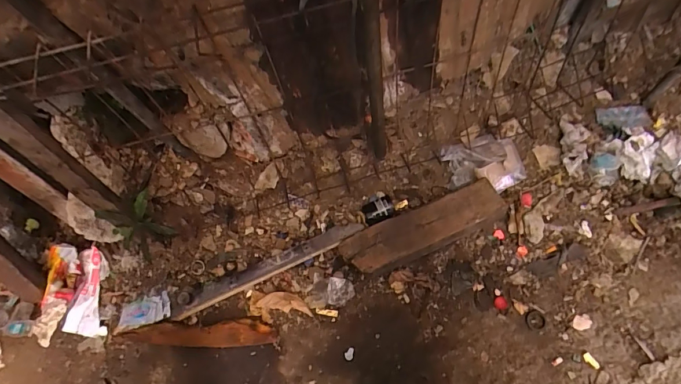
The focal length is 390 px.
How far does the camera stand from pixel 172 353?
103.6 cm

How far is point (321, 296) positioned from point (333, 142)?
0.417 metres

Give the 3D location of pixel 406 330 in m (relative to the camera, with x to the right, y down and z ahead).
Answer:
(0.172, 0.364, 1.028)

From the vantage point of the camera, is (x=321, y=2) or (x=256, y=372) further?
(x=256, y=372)

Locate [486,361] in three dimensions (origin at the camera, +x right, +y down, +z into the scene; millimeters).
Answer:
(360, 417, 968)

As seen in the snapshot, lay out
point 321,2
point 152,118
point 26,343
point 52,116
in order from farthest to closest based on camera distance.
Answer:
point 26,343, point 52,116, point 152,118, point 321,2

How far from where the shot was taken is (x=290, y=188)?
1.154 m

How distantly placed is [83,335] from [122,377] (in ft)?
0.610

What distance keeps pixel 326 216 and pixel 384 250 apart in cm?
20.7

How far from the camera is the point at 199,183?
41.21 inches

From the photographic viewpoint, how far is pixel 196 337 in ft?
3.350

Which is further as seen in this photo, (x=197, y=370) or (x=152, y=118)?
(x=197, y=370)

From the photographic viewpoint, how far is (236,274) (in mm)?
1073

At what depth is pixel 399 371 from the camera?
98.0 centimetres

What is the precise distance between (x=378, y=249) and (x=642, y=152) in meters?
0.822

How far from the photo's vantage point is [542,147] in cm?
115.8

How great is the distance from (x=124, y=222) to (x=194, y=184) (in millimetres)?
191

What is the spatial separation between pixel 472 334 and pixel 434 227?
28.7 centimetres

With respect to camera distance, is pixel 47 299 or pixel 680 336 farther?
pixel 47 299

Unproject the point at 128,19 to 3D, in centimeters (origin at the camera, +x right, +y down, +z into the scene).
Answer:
(-35.7, -29.0, 66.1)

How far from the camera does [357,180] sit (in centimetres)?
112.5

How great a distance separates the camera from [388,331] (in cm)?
102.7

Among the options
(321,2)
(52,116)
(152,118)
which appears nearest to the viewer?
(321,2)
